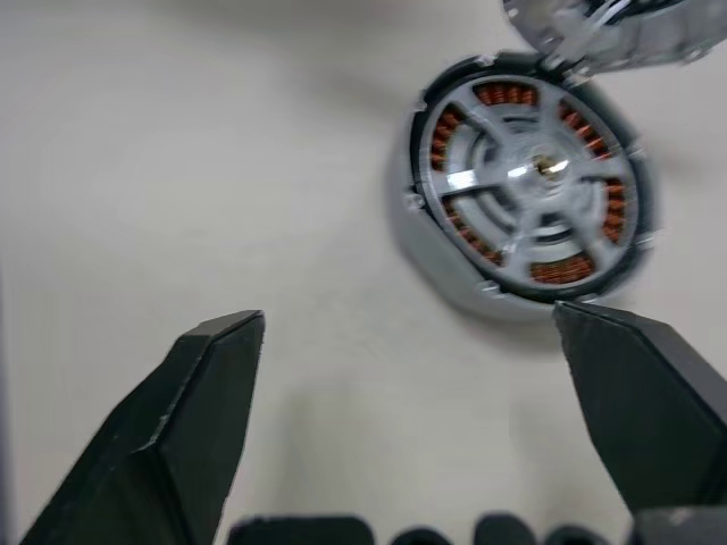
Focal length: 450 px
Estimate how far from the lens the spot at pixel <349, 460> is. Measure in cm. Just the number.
13.5

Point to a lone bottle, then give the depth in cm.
no lone bottle in view

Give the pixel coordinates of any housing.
<436, 266>

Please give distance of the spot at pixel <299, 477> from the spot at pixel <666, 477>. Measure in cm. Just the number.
9.5

